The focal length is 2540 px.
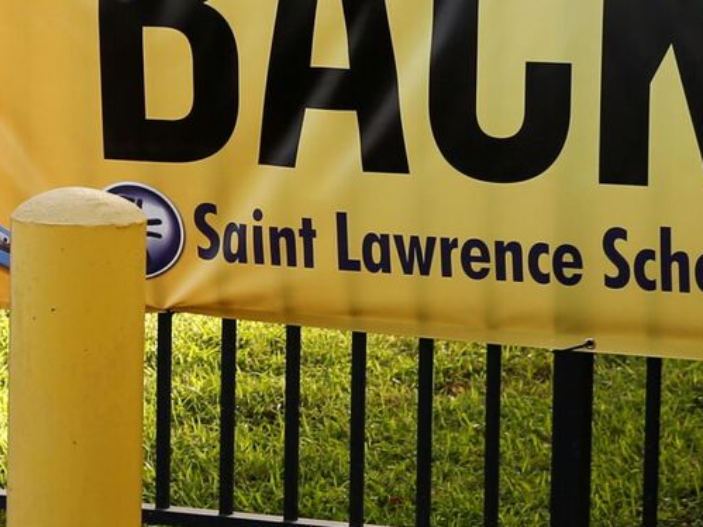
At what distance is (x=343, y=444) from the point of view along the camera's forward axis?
692 cm

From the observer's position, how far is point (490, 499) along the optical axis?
5346 millimetres

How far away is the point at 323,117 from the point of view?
516 centimetres

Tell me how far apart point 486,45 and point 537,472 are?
1.90m

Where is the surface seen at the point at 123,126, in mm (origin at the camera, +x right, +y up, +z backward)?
(-473, 286, -5263)

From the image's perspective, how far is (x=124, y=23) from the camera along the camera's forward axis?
5.23 metres

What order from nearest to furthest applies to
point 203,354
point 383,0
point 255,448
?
point 383,0, point 255,448, point 203,354

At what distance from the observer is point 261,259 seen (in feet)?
17.2

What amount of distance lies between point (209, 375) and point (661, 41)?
3.08 m

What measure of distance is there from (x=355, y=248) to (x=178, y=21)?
1.93 ft

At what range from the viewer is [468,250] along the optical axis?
5120 mm

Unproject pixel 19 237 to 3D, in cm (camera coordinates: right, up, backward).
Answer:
(-43, 3, -331)

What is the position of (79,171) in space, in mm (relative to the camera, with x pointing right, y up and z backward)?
(-570, 194, -5315)

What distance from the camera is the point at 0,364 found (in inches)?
310

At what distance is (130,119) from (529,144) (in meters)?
0.83

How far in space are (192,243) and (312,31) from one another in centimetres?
51

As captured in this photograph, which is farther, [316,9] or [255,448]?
[255,448]

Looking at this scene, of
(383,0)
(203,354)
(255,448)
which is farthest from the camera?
(203,354)

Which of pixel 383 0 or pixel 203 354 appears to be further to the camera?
pixel 203 354

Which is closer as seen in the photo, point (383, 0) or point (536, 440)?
point (383, 0)

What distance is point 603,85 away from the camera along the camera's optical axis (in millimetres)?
4988

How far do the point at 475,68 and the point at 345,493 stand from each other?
1730mm

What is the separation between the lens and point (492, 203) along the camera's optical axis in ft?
16.7
